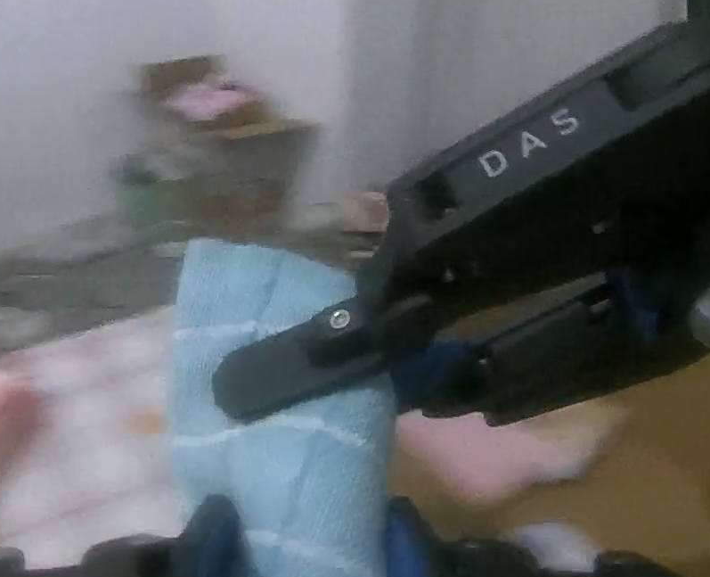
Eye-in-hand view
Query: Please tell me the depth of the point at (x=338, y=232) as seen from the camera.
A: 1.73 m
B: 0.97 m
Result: A: 1.73 m
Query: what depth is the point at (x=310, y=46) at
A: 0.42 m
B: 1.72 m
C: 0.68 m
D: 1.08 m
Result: B: 1.72 m
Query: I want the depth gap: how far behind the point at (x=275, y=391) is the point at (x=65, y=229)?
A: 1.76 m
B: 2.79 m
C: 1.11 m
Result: A: 1.76 m
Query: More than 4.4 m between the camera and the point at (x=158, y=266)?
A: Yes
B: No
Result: B: No
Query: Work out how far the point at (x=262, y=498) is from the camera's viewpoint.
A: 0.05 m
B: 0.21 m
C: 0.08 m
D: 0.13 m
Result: D: 0.13 m
